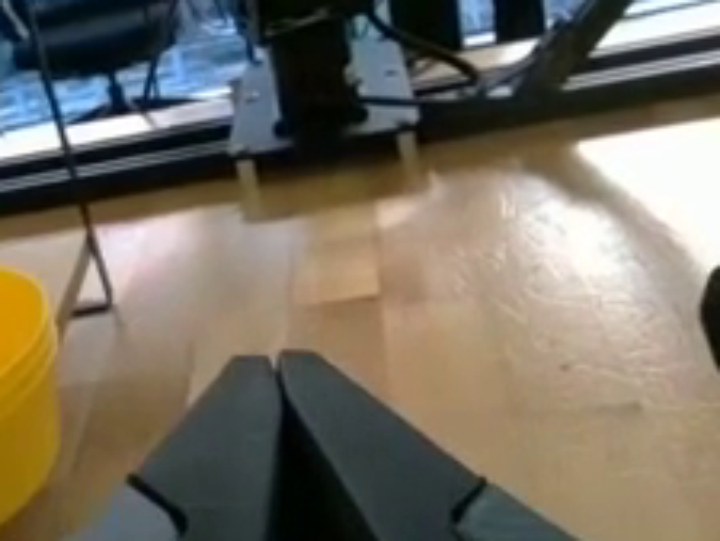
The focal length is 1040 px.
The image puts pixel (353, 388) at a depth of 97 mm.
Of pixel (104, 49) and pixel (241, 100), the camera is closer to pixel (241, 100).
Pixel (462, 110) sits 702 mm from the camera.
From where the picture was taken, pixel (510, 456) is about 418 mm away.
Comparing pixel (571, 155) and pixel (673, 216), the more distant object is pixel (571, 155).
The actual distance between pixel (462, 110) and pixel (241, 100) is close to 166 mm.
